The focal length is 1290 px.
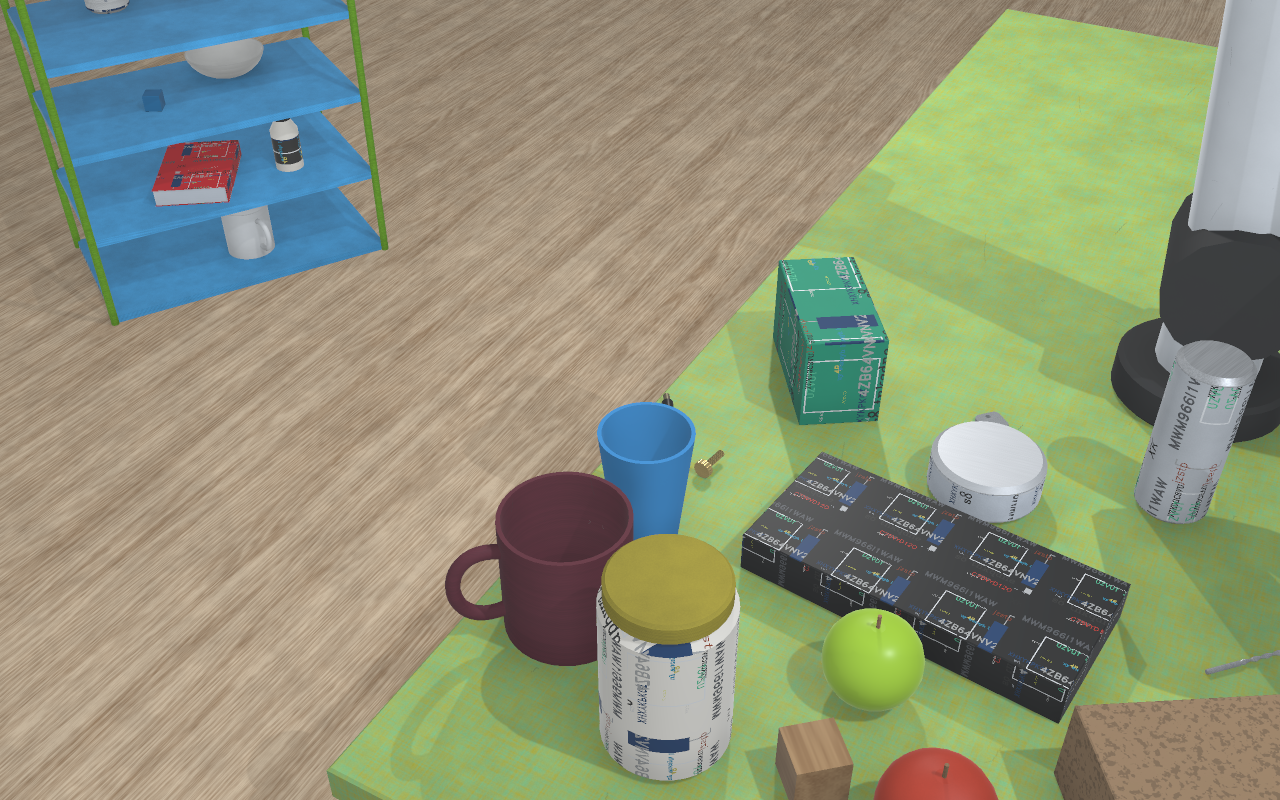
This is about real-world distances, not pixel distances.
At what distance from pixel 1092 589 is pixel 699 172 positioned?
2.026m

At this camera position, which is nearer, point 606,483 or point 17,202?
point 606,483

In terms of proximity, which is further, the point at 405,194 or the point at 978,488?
the point at 405,194

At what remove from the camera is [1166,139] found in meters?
1.455

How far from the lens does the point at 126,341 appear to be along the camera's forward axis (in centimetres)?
227.2

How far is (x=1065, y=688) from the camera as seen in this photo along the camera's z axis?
0.789 metres

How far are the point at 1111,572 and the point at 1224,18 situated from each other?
15.60 inches

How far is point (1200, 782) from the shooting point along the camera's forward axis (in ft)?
2.288

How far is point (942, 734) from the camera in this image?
0.801 m

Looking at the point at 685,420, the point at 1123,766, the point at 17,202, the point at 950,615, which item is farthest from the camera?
the point at 17,202

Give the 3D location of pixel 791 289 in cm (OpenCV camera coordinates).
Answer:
(12.4, -9.1, 105.7)

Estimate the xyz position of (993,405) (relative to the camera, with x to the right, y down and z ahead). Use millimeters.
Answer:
(292, 5, 1066)

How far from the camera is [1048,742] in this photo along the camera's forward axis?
797 mm

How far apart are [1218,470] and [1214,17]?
9.874 feet

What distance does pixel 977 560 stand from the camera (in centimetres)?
87.6

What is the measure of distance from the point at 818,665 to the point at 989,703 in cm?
11.0

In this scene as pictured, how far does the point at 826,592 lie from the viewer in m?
0.875
